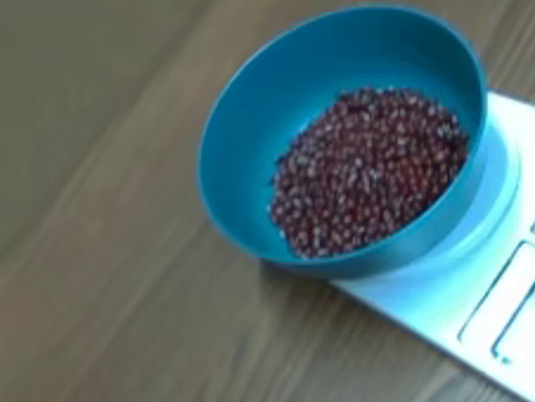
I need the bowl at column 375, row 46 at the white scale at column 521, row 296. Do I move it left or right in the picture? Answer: right
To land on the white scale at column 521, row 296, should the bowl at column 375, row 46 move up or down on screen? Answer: down
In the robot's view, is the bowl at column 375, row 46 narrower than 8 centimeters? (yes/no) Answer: No.
